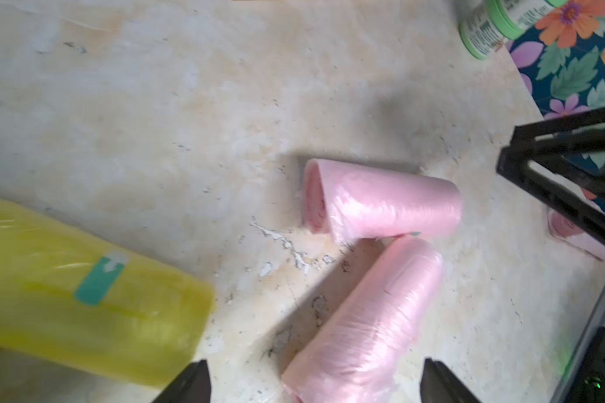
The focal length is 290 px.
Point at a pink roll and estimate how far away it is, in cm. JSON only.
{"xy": [359, 202], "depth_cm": 20.4}
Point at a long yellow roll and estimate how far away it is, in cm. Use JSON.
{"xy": [25, 286], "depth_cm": 11.6}
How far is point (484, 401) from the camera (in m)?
0.269
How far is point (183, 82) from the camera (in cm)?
21.5
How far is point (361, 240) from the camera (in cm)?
25.2
